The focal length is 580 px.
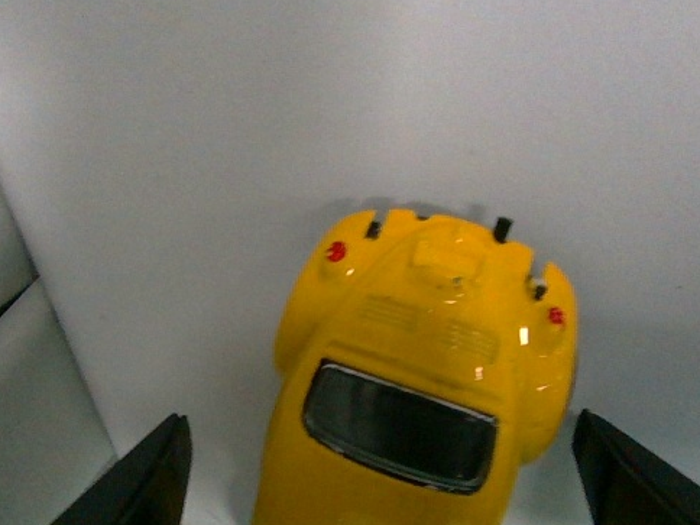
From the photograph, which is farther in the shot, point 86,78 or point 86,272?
point 86,272

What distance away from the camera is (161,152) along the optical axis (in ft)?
0.35

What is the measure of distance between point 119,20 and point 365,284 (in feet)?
0.20

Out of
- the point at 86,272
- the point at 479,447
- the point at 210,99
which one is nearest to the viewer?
the point at 479,447

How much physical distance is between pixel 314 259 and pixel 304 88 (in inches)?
1.11

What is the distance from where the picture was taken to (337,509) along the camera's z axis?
0.08m

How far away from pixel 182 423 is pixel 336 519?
0.03 m

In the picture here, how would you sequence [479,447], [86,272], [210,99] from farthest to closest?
[86,272] > [210,99] > [479,447]

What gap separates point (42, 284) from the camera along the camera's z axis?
0.435 ft

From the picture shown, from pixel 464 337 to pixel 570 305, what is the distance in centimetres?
1.9

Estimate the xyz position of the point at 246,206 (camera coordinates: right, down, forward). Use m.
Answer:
(-0.019, -0.010, 0.107)

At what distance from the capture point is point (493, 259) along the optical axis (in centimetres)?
8.6

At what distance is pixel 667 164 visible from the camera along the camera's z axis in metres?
0.09

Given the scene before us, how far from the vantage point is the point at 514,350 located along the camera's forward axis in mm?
81

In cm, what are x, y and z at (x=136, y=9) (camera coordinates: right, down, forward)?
(-3.6, -4.2, 9.7)

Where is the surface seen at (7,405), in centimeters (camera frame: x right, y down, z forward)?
(-7.2, 3.0, 11.6)

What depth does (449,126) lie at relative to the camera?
0.303 feet

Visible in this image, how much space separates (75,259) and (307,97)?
0.221ft

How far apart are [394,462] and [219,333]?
57 mm

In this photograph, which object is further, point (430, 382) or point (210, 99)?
point (210, 99)

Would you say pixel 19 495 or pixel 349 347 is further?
pixel 19 495

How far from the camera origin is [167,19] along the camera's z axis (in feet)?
0.32

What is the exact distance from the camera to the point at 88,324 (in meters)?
0.14
